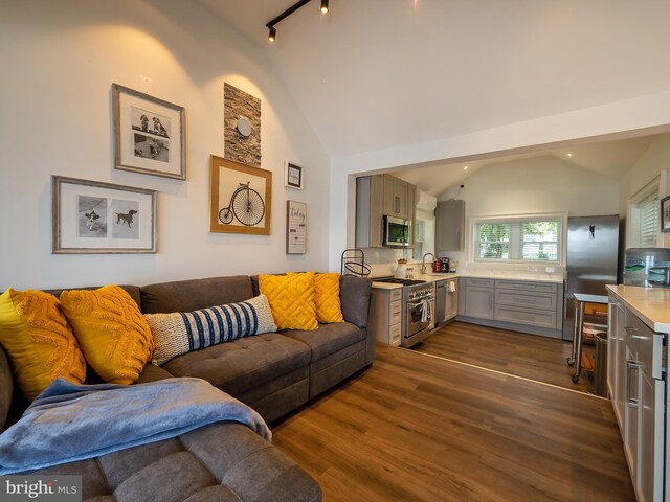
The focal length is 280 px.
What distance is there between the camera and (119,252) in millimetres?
1938

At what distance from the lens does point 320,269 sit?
3.56m

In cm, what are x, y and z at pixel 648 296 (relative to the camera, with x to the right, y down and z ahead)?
(180, 26, 159)

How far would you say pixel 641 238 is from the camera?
3.42 meters

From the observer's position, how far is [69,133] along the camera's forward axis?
1.74 m

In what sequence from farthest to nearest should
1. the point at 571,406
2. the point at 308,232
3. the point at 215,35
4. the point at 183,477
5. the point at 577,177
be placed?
the point at 577,177 > the point at 308,232 > the point at 215,35 > the point at 571,406 > the point at 183,477

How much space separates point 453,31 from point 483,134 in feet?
3.00

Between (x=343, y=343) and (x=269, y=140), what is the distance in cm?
217

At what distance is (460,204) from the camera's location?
5.57 metres

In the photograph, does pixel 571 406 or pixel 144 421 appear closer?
pixel 144 421

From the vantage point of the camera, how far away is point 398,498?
4.28ft

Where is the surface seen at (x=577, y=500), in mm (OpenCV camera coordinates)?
(1147, 1181, 1311)

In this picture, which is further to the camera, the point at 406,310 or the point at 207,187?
the point at 406,310

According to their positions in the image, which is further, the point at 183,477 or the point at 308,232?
the point at 308,232

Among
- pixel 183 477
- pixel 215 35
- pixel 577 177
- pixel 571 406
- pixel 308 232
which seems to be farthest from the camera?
pixel 577 177

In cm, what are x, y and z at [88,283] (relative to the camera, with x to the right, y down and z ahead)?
(-162, 22, 182)

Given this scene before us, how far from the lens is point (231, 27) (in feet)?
8.46

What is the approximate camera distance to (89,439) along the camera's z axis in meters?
0.82

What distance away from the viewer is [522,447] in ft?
5.45

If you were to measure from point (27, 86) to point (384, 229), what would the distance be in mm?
3448

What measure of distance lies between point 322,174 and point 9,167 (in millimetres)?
2666

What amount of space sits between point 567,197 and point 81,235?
20.6 ft

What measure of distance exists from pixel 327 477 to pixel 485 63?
120 inches
